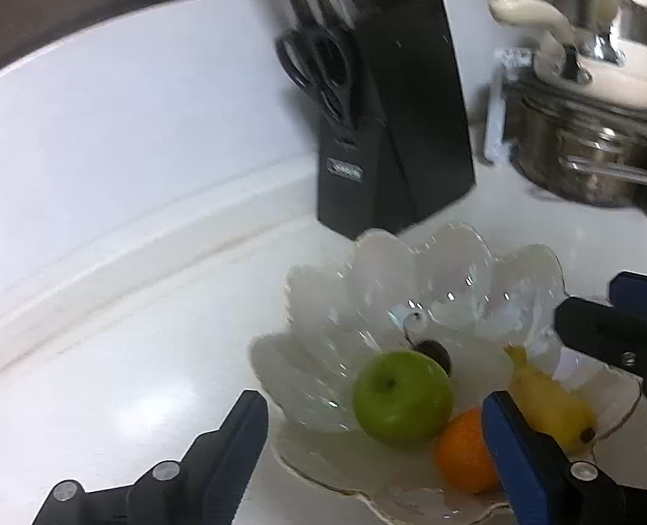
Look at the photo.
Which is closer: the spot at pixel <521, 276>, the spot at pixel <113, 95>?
the spot at pixel <521, 276>

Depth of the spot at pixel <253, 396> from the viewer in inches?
about 4 in

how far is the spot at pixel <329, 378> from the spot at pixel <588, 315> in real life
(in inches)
about 5 in

